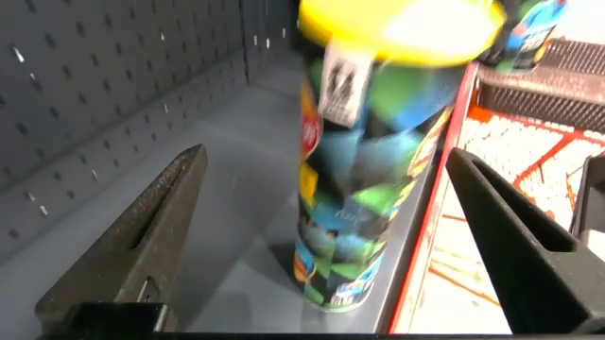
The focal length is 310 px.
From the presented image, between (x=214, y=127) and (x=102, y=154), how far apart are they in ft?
0.434

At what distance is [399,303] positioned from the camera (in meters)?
0.241

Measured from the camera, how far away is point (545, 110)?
744 mm

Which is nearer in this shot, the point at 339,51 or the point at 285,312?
the point at 339,51

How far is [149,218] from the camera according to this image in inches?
3.52

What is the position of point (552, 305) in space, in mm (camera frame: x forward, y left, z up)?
(73, -59, -31)

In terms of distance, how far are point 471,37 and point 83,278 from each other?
0.123m

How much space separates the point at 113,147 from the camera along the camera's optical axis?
314 millimetres

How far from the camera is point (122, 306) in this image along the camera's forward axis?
65mm

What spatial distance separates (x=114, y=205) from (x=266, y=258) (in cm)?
15.6

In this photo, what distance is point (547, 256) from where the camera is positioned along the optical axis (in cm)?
7.6

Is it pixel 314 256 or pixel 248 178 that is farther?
pixel 248 178

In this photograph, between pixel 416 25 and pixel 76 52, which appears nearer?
pixel 416 25

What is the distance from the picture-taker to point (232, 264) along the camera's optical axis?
257 millimetres

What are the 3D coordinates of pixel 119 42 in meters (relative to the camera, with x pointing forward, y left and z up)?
(0.290, 0.173, 0.125)

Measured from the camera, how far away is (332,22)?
96mm

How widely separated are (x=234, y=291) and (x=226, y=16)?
340 mm

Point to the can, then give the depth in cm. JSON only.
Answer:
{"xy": [364, 189], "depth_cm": 13.7}
